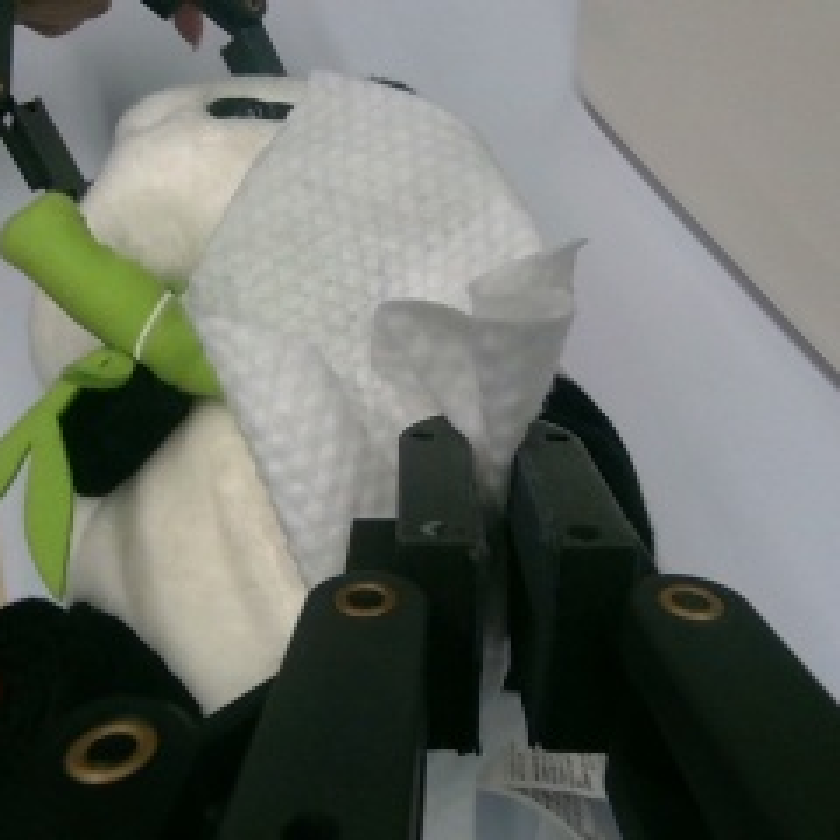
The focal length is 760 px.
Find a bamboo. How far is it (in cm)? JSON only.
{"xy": [103, 288], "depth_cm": 16.2}
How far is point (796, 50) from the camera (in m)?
0.222
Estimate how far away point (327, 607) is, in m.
0.067
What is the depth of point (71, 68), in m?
0.393
